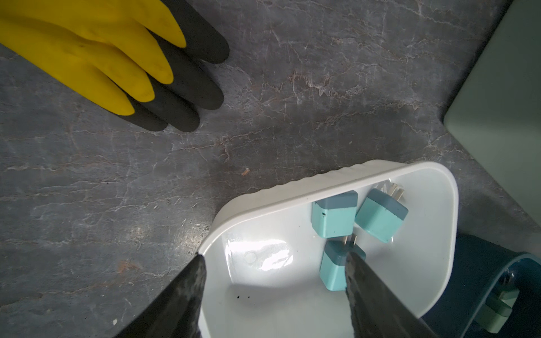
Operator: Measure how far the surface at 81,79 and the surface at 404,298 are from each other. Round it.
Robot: 37 centimetres
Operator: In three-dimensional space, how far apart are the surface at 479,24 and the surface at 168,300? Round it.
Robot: 38 centimetres
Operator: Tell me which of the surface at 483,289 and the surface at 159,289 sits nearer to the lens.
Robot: the surface at 159,289
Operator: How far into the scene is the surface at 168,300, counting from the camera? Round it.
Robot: 7 centimetres
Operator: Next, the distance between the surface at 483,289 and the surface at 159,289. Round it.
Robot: 37 centimetres
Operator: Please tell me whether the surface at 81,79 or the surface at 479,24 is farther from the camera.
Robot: the surface at 479,24
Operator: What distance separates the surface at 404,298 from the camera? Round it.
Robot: 23 centimetres
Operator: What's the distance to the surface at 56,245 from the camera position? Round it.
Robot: 16 centimetres
